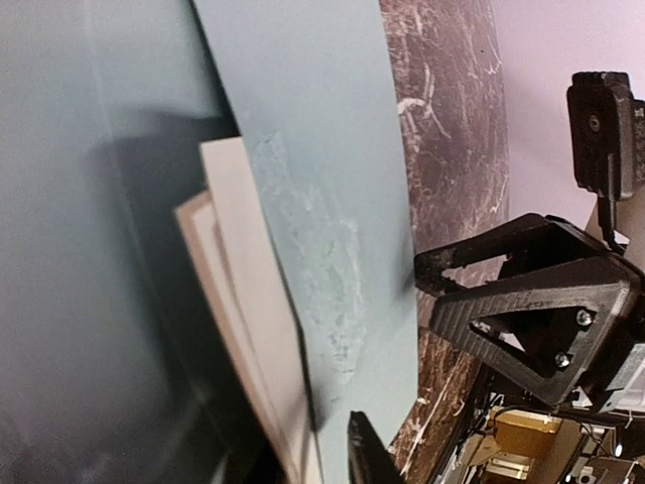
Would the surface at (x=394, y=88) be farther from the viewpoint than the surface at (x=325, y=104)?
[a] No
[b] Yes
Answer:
b
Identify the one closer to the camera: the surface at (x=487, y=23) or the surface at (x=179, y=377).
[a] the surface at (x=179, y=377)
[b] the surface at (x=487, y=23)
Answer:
a
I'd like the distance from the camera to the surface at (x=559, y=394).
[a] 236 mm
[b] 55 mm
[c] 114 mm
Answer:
c
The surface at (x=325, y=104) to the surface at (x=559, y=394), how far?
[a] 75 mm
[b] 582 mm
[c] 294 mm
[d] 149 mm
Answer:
d
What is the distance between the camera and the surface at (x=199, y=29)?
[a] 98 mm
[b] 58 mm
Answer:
b
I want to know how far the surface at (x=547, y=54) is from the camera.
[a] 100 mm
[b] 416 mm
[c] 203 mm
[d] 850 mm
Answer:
b
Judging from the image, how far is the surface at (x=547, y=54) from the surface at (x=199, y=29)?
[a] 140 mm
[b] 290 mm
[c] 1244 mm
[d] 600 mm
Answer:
d
